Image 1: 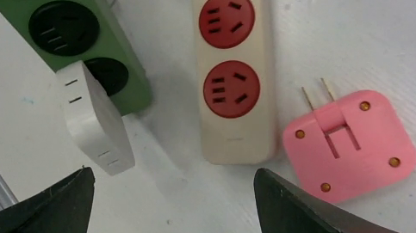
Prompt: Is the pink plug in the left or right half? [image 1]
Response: Right.

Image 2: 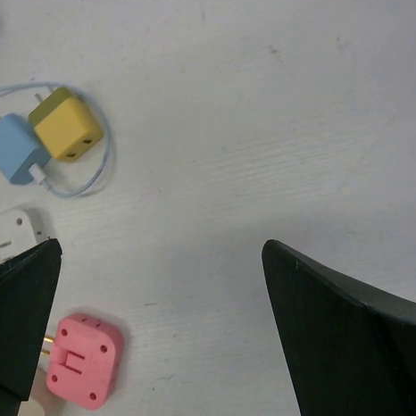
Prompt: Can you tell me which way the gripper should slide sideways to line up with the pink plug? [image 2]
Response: Left.

